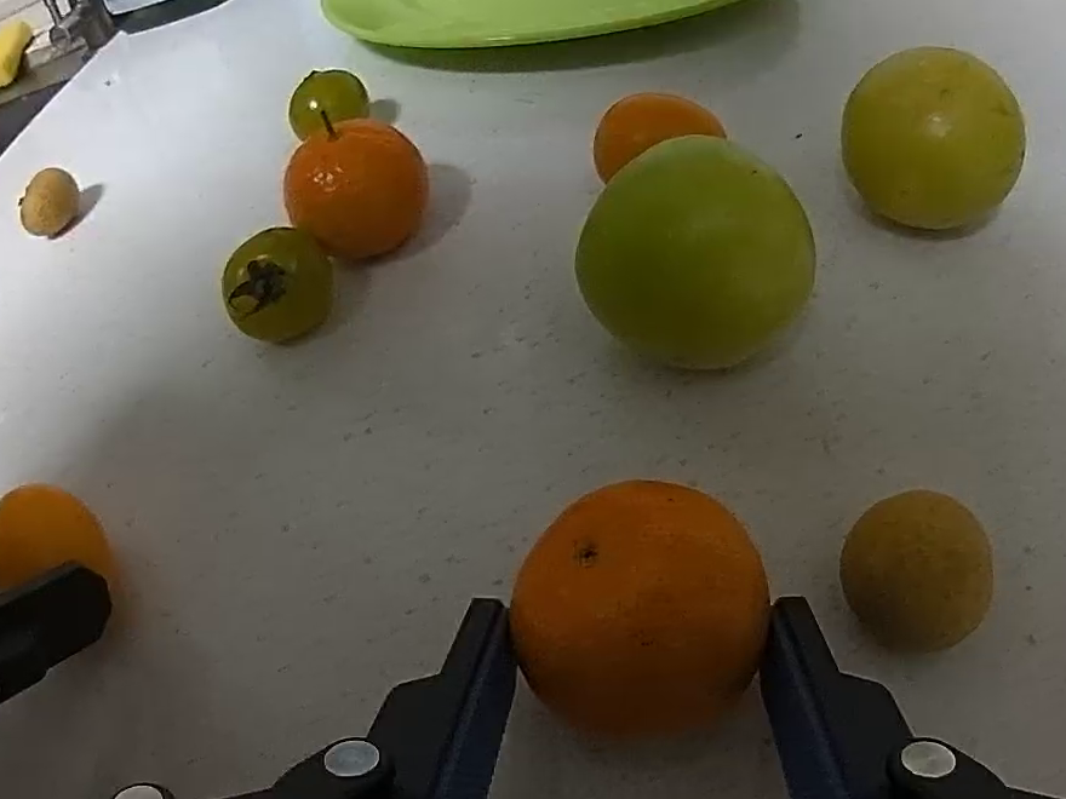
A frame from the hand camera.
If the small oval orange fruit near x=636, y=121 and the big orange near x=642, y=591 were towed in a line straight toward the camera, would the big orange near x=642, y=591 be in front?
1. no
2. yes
2. yes
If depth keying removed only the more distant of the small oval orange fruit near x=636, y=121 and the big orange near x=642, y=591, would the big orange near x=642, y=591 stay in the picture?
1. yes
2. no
1. yes
